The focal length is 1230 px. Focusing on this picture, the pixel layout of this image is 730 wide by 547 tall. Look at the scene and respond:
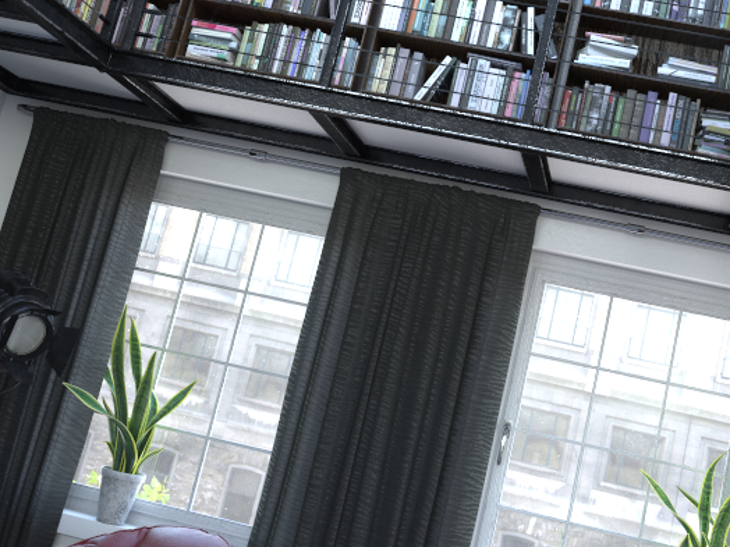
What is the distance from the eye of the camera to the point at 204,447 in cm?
589

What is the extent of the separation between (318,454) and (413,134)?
1.45m

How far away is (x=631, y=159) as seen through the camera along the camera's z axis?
4.64 meters

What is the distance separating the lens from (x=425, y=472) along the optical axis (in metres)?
5.42

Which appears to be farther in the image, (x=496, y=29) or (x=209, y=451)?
(x=209, y=451)

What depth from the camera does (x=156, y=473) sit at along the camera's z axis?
593 centimetres

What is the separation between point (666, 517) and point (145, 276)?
8.75 feet

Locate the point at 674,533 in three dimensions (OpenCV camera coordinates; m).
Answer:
(1.35, 1.13, 5.44)

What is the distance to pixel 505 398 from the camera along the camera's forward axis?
5.65 m

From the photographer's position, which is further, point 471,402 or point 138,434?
point 138,434

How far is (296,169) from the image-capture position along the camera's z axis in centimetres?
587

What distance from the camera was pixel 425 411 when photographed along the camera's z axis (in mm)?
5484

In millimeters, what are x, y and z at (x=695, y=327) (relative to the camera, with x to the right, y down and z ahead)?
(1497, 250, 5546)

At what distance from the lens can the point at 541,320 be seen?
5684mm

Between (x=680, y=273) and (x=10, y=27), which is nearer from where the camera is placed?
(x=10, y=27)

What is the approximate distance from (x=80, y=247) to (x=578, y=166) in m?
2.35

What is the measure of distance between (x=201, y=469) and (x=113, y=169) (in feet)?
4.78

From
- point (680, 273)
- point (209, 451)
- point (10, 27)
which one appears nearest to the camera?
point (10, 27)

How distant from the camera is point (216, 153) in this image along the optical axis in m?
5.95

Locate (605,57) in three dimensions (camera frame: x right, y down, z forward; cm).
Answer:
(107, -96, 539)

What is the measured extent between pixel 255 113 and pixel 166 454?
1632 mm

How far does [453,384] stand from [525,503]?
2.12ft

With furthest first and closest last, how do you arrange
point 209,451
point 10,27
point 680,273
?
point 209,451 → point 680,273 → point 10,27
